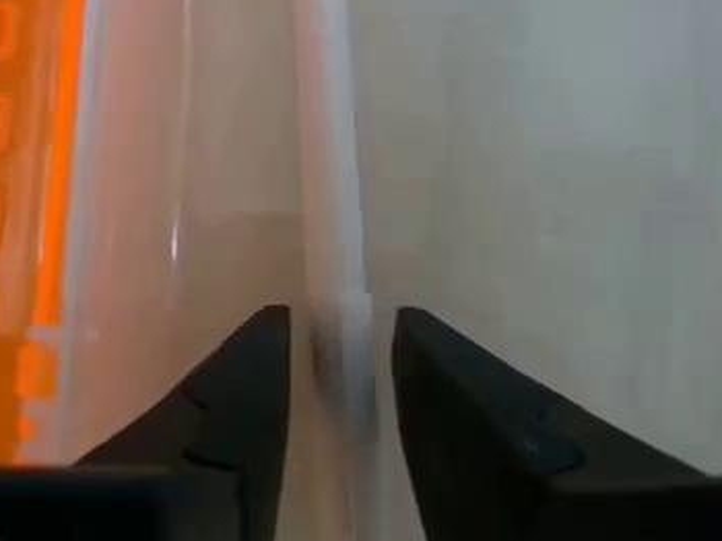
Euclidean distance to the thin white stick seen at x=337, y=354 from fingertips (centimetres): 0.5
